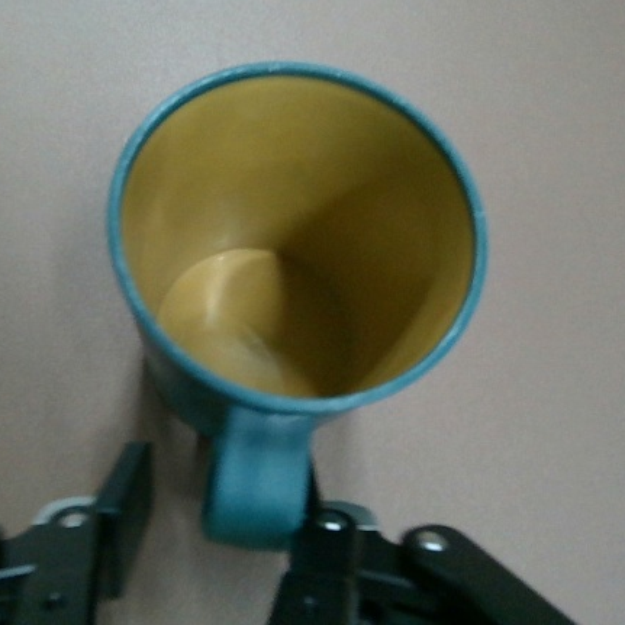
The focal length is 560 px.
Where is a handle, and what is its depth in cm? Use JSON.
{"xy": [258, 473], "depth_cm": 10.9}
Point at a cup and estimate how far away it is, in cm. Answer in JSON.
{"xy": [297, 232], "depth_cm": 20.2}
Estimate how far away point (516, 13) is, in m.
0.293
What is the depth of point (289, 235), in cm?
20.5
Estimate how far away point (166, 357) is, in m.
0.113
